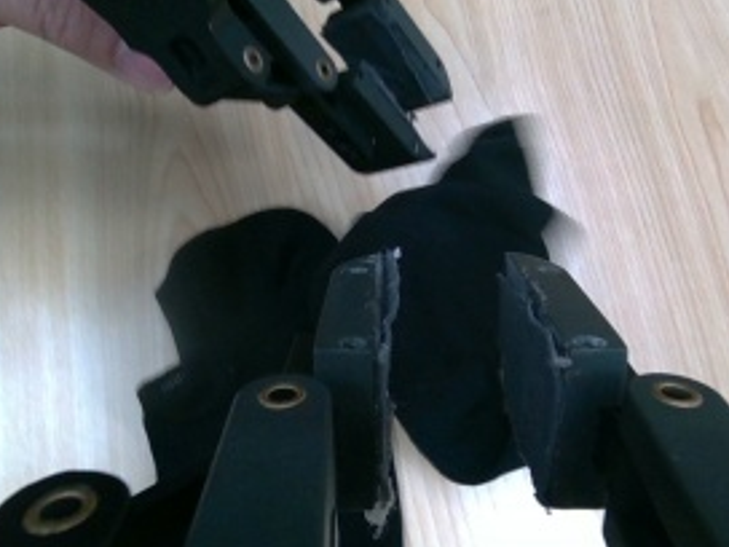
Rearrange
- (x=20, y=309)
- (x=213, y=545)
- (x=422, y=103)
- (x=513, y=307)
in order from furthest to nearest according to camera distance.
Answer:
(x=20, y=309) → (x=422, y=103) → (x=513, y=307) → (x=213, y=545)

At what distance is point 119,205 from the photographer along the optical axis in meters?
0.24

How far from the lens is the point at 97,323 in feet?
0.74

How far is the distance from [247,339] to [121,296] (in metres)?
0.06

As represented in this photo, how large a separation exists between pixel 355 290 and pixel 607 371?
0.127ft

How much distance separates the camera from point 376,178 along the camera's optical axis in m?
0.24

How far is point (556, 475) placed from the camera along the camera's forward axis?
0.08 meters

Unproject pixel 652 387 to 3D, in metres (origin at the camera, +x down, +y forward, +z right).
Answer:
(0.014, 0.071, 0.036)

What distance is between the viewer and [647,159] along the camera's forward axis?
0.23m

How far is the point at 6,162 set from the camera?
0.798 ft

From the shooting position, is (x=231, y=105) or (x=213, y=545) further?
(x=231, y=105)

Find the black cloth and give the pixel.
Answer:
[440, 355]

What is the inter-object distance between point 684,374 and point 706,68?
0.14 metres

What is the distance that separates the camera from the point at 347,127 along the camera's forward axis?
0.16 m

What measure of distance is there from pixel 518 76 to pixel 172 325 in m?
0.17

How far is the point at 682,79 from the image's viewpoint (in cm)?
24.4

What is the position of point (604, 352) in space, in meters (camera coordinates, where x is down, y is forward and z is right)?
(0.010, 0.072, 0.030)

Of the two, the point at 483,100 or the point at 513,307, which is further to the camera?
the point at 483,100
